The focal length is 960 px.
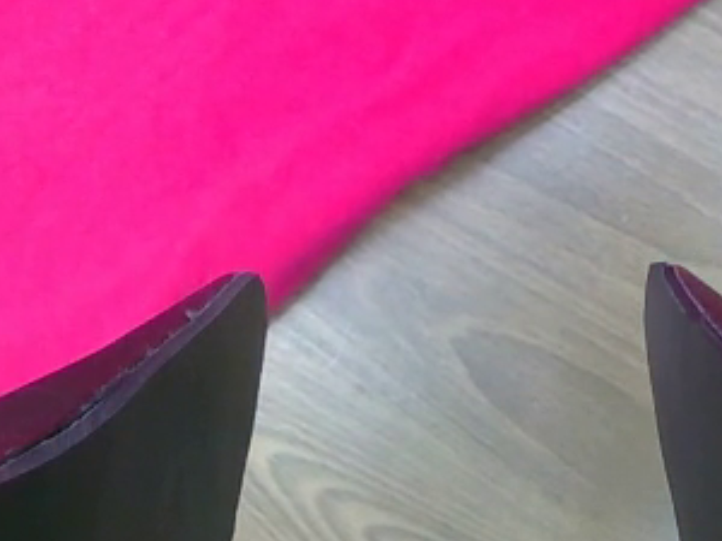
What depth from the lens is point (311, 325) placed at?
325 mm

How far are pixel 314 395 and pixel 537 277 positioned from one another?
85mm

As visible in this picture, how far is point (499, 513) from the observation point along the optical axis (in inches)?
12.03

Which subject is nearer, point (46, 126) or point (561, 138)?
point (561, 138)

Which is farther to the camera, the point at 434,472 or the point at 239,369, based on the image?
the point at 434,472

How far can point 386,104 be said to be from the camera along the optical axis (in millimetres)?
305

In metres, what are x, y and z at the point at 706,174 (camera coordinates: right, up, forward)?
(0.104, 0.029, 0.277)

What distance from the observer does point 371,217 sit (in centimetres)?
31.6

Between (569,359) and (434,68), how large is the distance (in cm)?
10.1

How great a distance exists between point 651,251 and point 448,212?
6.5 centimetres

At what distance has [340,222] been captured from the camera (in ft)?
1.029

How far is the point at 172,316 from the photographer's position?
126 mm

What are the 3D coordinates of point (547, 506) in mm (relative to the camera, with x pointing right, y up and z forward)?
(59, -73, 300)

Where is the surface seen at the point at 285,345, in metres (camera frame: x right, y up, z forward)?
(-0.024, -0.024, 0.329)

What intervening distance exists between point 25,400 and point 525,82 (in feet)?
0.718

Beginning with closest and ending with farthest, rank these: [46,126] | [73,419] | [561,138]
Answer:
1. [73,419]
2. [561,138]
3. [46,126]

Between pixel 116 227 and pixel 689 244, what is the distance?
0.195m

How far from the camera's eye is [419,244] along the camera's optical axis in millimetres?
310

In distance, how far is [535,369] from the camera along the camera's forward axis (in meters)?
0.299

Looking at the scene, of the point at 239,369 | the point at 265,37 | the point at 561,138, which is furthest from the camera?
the point at 265,37

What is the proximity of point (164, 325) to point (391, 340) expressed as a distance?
0.645 feet

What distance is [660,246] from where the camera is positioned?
0.283 metres
